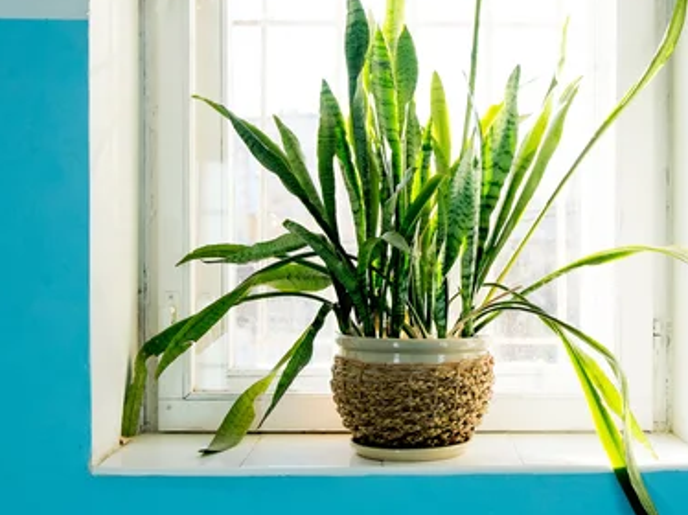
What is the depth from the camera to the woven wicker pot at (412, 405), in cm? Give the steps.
Edge pixels: (331, 393), (492, 393)
Actual size parallel to the image plane ≈ 24.9 cm
Size in pixels = 492 − 331 = 161 px
Focal length ≈ 1080 px
Distance from the camera = focal length × actual size ÷ size in pixels = 1080 × 24.9 ÷ 161 = 167.0 cm
